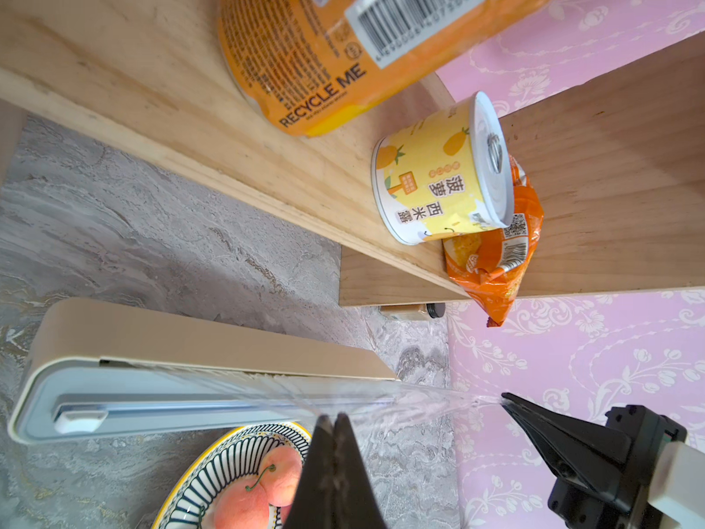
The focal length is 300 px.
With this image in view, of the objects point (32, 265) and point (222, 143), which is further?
point (32, 265)

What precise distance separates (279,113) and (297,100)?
0.01 metres

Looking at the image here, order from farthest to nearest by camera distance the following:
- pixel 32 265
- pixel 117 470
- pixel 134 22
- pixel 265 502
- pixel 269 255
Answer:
pixel 269 255
pixel 265 502
pixel 117 470
pixel 32 265
pixel 134 22

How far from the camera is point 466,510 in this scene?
0.74 meters

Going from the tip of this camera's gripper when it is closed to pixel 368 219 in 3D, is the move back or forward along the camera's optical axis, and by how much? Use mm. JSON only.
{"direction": "forward", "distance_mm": 87}

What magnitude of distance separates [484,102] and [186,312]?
0.30 metres

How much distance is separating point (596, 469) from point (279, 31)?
31.9cm

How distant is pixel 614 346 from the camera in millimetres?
636

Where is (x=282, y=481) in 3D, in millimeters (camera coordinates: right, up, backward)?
(-71, -202, -295)

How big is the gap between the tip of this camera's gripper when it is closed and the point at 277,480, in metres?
0.26

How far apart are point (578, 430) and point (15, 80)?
1.159 ft

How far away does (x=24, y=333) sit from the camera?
0.662ft

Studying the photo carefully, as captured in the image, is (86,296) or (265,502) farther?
(265,502)

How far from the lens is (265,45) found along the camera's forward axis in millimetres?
96

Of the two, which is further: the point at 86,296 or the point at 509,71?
the point at 509,71

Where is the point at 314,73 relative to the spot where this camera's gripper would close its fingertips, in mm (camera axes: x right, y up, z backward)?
(-7, 109, -2)

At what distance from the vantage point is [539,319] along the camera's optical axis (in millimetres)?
719

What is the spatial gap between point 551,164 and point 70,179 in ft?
1.47

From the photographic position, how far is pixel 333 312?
456 mm

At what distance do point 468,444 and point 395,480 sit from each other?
0.34m

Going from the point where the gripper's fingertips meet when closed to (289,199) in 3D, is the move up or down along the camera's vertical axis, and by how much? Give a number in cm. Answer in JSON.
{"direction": "up", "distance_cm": 7.7}

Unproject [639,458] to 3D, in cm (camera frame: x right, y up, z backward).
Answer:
(20.0, -12.7, -22.3)

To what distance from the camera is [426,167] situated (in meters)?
0.17

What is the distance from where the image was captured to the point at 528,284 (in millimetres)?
310

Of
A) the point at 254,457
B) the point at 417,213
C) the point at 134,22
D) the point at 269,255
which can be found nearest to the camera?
the point at 134,22

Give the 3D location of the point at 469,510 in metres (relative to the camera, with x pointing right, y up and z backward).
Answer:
(0.278, -0.557, -0.746)

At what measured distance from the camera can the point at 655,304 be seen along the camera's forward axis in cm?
61.0
